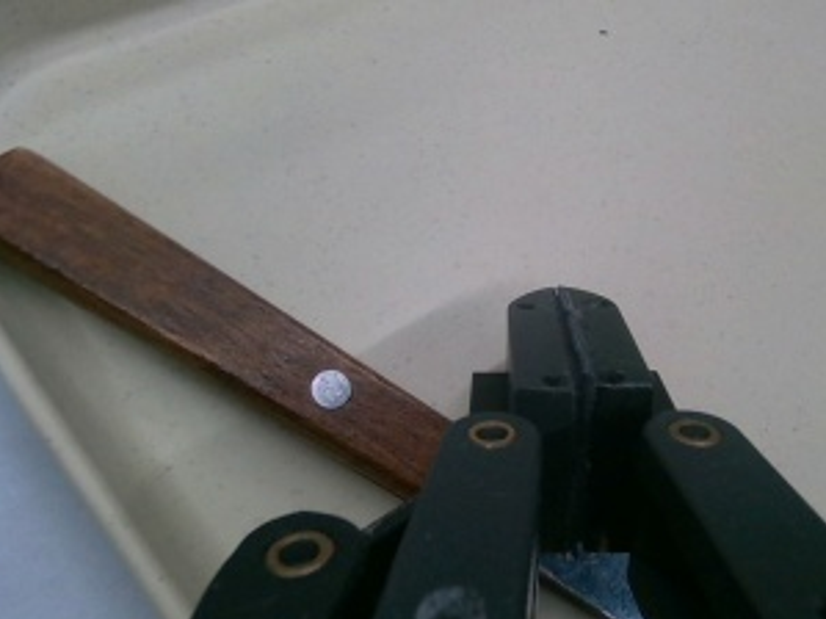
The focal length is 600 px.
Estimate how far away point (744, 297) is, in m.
0.136
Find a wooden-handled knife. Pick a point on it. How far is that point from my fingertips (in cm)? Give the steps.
Where the fingertips would meet: pixel (545, 371), depth ≈ 11.4 cm
Wooden-handled knife: pixel (205, 341), depth ≈ 9.3 cm
Ahead = object depth − fingertip depth = 9.3 − 11.4 = -2.1 cm
Right of the fingertips ≈ -5.5 cm
Down from the fingertips ≈ -0.6 cm
Straight-line distance = √(ahead² + right² + down²) = √((-2.1)² + (-5.5)² + (-0.6)²) = 5.9 cm
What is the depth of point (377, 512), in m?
0.093
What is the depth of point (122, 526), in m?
0.088
